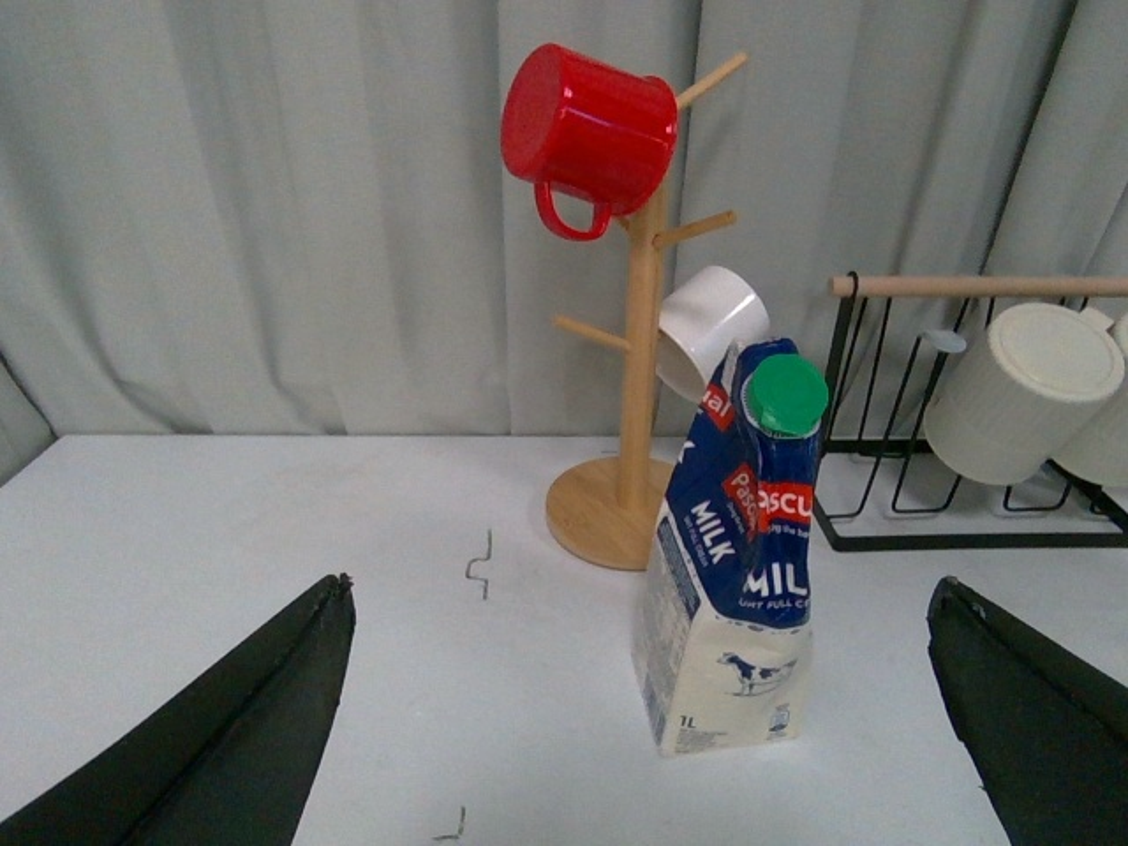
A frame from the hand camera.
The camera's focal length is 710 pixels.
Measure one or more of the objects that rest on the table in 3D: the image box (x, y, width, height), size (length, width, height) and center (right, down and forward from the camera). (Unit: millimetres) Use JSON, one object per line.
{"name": "blue milk carton", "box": [633, 338, 195, 416], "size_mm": [93, 61, 206], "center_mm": [69, 69, 319]}

